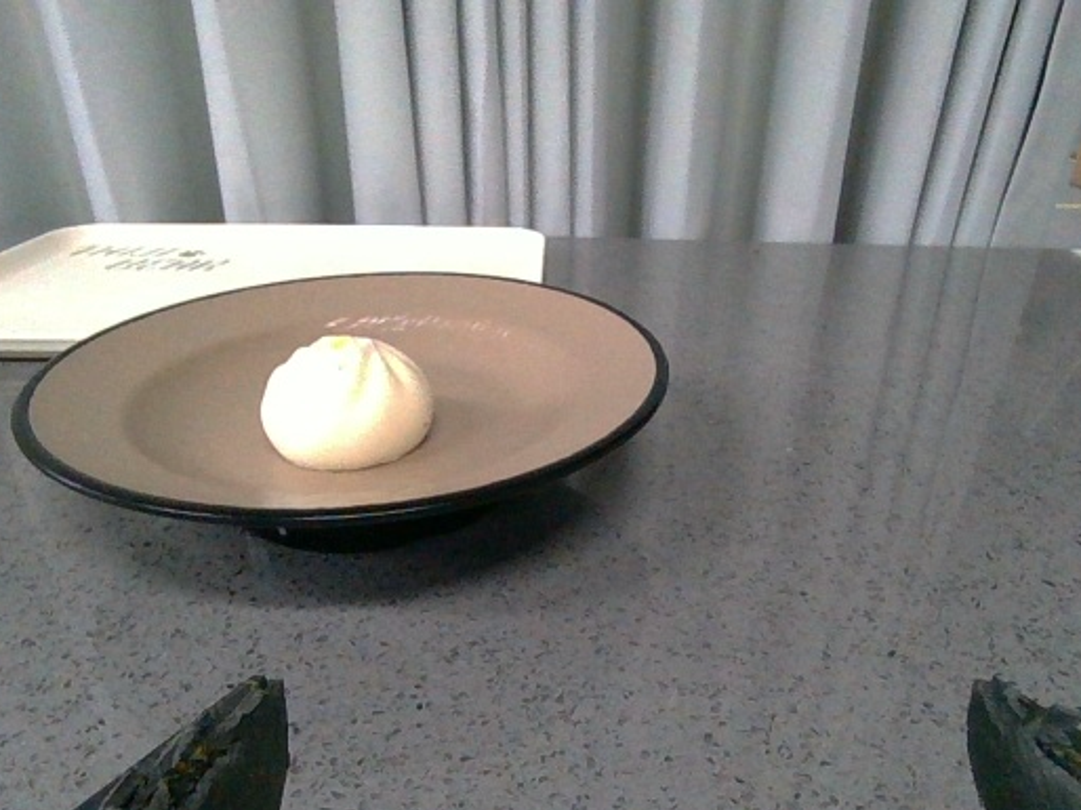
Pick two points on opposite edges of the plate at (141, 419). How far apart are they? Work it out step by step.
Actual span ≈ 21.0 cm
Edges: (17, 441), (666, 362)
Apparent span = √((666 − 17)² + (441 − 362)²) = 654 px
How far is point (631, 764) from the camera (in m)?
0.204
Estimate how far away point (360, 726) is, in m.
0.214
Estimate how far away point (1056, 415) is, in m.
0.387
